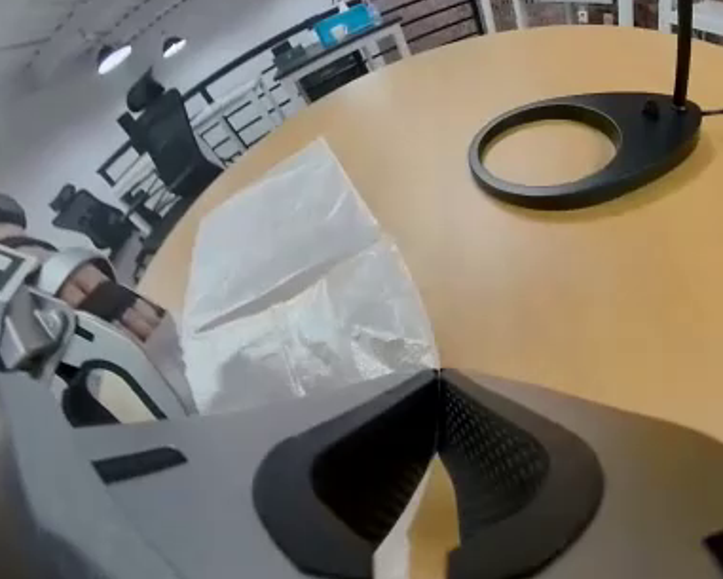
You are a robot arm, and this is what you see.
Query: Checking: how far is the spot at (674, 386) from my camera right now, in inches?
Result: About 3.3 in
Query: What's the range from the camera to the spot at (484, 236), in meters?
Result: About 0.179 m
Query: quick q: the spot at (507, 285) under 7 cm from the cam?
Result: No
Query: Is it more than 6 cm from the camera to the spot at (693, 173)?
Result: Yes
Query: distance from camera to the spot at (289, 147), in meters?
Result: About 0.452 m
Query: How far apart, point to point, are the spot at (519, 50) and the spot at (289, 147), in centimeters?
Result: About 42.7 cm
